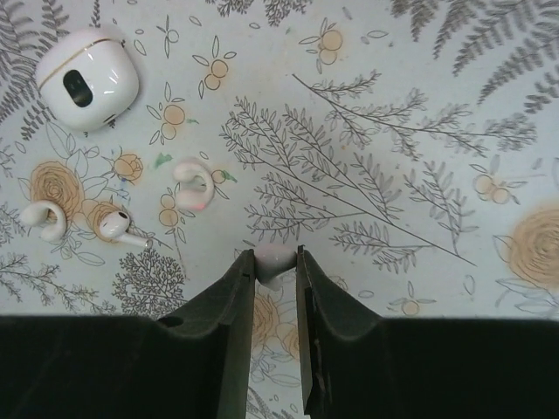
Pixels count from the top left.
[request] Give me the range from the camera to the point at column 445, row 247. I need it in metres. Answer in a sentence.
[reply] The camera is separated from the point at column 445, row 247 by 0.182 m.
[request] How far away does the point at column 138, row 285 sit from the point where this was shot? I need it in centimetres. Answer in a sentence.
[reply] The point at column 138, row 285 has a depth from the camera of 22.4 cm.
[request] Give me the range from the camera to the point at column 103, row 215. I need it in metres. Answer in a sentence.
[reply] The z-distance from the camera to the point at column 103, row 215 is 0.218 m.
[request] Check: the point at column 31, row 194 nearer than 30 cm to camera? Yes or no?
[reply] yes
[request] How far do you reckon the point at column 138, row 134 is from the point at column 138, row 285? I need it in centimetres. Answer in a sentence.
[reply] The distance of the point at column 138, row 134 from the point at column 138, row 285 is about 9.6 cm.
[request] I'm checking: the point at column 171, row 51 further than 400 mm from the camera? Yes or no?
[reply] no
